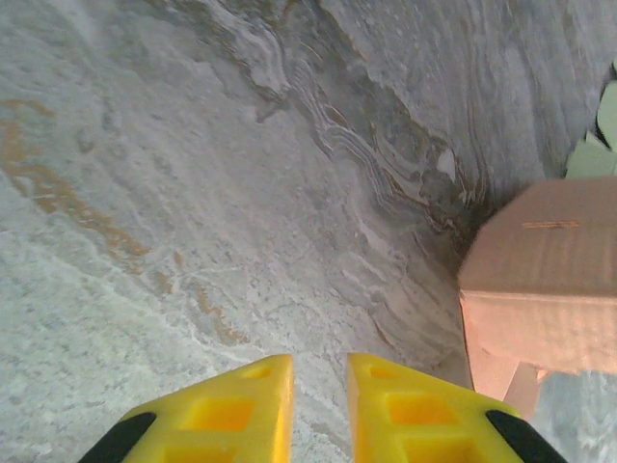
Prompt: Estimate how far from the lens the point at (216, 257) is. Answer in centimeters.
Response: Approximately 14.4 cm.

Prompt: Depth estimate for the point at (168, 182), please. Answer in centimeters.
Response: Maybe 13.1 cm.

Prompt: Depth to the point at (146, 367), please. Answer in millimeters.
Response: Looks like 129 mm.

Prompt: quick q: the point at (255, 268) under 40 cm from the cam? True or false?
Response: true

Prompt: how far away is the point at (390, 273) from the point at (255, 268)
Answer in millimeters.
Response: I get 85 mm.

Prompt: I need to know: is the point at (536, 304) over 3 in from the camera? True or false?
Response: true

